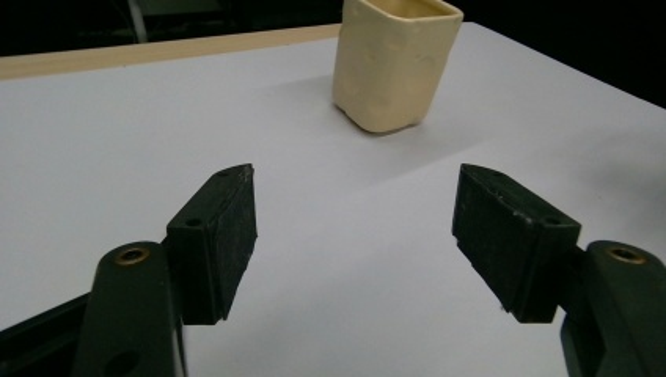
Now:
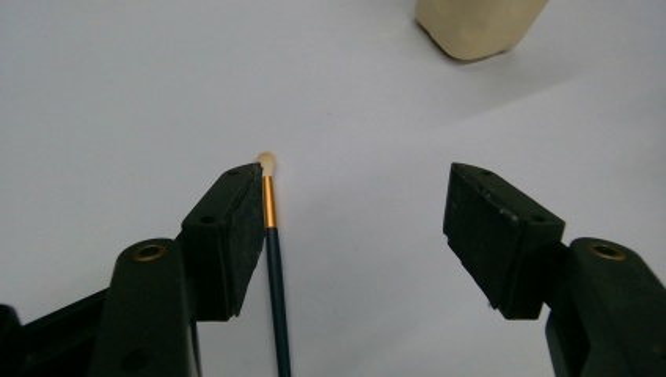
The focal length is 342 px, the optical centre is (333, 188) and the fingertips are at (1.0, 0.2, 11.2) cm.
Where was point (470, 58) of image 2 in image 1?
[383, 131]
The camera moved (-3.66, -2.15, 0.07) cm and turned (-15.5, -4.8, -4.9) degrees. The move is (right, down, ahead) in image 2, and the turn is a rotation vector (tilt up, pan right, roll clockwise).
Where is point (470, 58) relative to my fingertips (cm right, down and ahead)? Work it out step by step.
In image 1: (383, 131)
Lens distortion: small
Corrected for the turn = (383, 131) rotated by (15.5, 4.8, 4.9) degrees = (428, 33)
Parallax in x = 428 - 470 = -42 px
Pixels from centre = 428 - 333 = 95 px
Depth = (focal length × move right - pixels from centre × move ahead) / parallax = (342 × (-3.66) - 95 × 0.07) / (-42) = (-1251.72 - 6.65) / (-42) = -1258.37 / (-42) = 30.0 cm
Right of the camera = (x - centre x) × depth / focal length = (470 - 333) × 30.0 / 342 = 12.0 cm
Down from the camera = (y - centre y) × depth / focal length = (58 - 188) × 30.0 / 342 = -11.4 cm
Offset = (right, down, depth) - fingertips = (12.0, -11.4, 30.0) - (1.0, 0.2, 11.2) = (11.0, -11.6, 18.8) cm
Would the fingertips close on that exact spot? no
